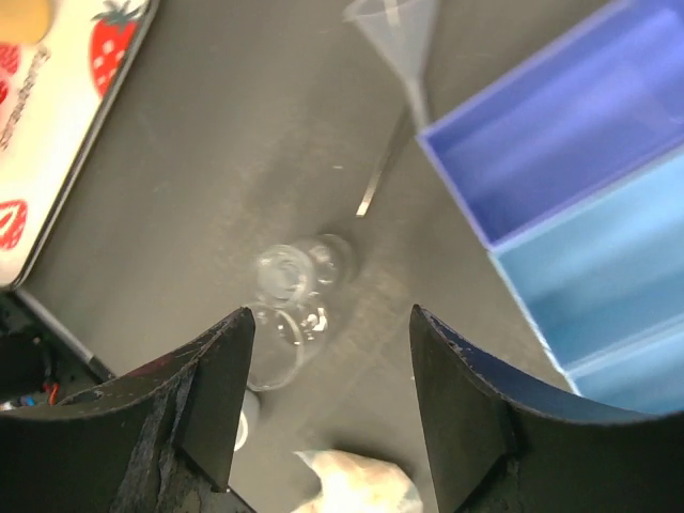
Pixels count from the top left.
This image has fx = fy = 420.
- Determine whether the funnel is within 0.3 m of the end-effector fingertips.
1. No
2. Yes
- 2.
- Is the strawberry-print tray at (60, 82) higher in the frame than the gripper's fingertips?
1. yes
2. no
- 1.
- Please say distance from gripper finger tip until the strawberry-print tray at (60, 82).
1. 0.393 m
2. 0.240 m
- 1.
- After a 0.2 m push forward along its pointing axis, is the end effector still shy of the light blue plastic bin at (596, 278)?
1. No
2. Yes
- 1.
